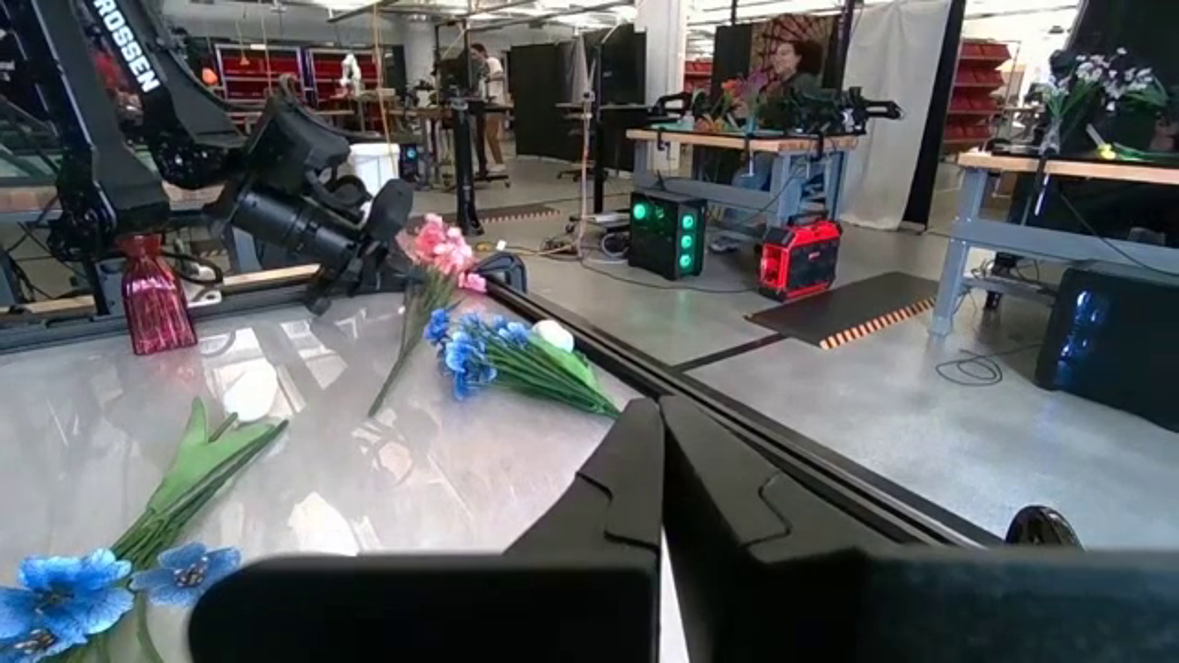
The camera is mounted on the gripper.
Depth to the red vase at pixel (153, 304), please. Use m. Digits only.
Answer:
0.577
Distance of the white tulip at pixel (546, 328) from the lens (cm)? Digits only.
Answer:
54.3
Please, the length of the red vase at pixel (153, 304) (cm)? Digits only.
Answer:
11.8
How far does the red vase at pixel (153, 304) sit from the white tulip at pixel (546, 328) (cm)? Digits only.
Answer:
38.8
